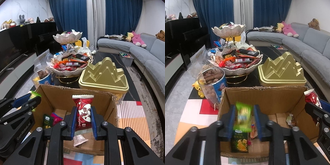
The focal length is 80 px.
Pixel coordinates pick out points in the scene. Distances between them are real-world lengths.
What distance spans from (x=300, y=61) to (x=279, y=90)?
122.4cm

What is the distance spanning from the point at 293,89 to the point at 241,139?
0.625ft

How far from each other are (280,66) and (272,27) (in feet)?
6.67

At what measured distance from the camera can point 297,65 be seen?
11.68 inches

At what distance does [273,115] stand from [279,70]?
166mm

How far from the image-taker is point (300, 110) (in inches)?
8.71

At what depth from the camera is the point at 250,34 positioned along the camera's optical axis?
159.8 centimetres

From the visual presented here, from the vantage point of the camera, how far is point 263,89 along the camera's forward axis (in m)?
0.20

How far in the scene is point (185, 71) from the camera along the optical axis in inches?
51.86

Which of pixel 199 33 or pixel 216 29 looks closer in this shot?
pixel 216 29

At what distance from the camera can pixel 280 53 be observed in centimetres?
75.8

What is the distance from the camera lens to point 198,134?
0.06 metres

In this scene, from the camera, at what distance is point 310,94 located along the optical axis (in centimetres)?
10.8

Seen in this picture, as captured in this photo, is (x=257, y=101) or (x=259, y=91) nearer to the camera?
(x=259, y=91)

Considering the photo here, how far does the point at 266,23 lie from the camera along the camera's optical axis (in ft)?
6.46

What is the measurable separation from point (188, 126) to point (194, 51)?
1.83m

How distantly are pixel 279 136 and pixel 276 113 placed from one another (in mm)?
248

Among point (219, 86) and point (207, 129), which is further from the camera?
point (219, 86)

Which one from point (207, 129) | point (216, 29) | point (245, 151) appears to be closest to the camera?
point (207, 129)

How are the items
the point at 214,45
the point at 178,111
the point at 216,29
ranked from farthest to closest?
the point at 214,45 → the point at 178,111 → the point at 216,29

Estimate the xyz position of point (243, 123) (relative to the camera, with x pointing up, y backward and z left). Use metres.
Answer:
(-0.056, -0.105, 0.005)

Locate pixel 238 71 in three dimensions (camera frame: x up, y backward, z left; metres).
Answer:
(0.044, -0.344, 0.035)

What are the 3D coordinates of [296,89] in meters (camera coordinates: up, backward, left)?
(-0.018, -0.199, -0.131)
